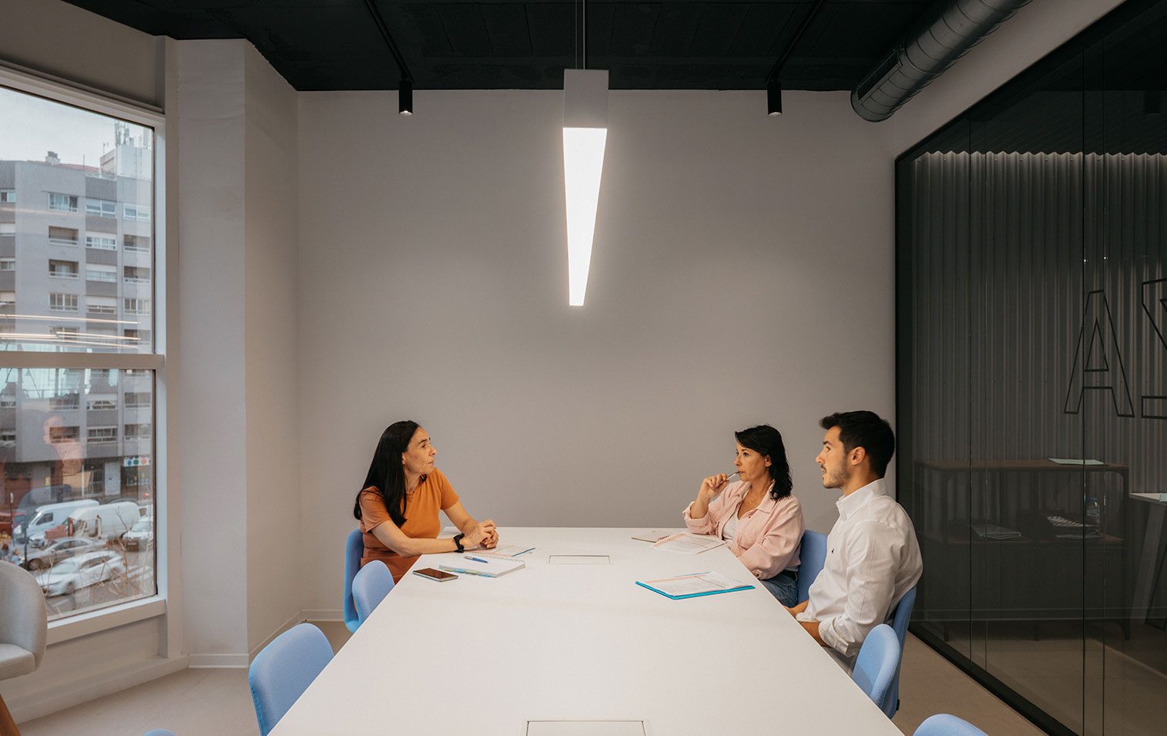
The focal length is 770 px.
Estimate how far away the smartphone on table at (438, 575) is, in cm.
288.1
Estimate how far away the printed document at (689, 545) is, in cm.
352.7
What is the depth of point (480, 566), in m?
3.051
